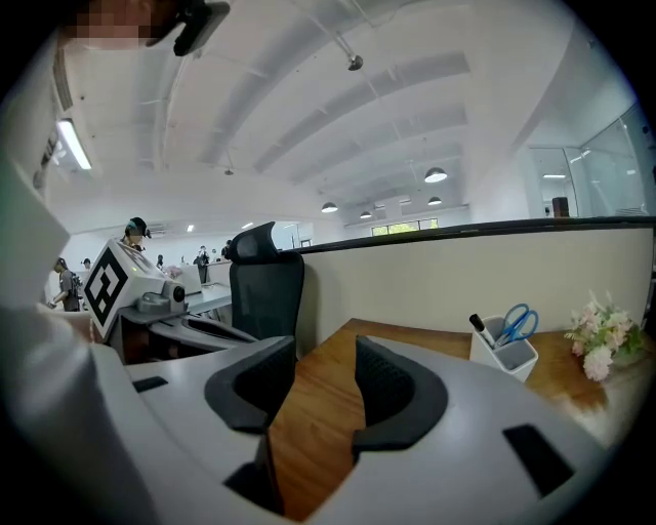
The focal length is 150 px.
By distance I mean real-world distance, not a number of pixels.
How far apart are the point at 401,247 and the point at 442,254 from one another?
0.381ft

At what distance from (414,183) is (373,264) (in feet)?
19.458

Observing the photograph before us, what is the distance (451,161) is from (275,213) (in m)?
5.772

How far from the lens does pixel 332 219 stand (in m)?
5.837

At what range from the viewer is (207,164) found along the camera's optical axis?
2.856 meters

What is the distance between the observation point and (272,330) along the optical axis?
2.017 ft

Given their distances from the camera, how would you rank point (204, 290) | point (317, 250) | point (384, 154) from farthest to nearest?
1. point (384, 154)
2. point (204, 290)
3. point (317, 250)

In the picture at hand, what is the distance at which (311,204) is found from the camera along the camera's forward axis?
5.577 metres

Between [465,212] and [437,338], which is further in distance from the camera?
[465,212]

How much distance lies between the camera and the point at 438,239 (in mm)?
368

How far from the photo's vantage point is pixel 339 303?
58.4 cm

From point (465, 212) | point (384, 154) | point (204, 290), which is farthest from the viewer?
point (465, 212)

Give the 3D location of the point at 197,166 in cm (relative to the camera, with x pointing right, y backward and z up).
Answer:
(-317.5, -280.9, 230.7)

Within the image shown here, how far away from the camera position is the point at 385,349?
0.082 m

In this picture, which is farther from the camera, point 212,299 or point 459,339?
point 212,299

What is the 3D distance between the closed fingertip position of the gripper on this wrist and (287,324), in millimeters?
532

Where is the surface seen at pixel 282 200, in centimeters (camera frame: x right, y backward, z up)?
(-149.1, -497.0, 203.1)

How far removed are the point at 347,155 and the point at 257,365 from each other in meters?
4.654

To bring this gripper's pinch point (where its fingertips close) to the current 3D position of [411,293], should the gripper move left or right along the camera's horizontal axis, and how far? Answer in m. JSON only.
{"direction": "right", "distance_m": 0.256}

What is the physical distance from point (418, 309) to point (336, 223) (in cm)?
567.3

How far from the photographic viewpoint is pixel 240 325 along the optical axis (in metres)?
0.725

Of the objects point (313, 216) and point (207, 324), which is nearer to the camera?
point (207, 324)

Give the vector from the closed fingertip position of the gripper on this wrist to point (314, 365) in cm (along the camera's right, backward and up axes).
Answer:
(-2.2, -22.4, -20.0)

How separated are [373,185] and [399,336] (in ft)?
18.580

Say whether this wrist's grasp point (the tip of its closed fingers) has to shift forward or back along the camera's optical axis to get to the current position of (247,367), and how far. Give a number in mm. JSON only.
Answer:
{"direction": "back", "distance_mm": 51}

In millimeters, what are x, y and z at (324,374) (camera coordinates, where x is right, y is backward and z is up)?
(-4, -297, -253)

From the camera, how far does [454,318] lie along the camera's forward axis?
339mm
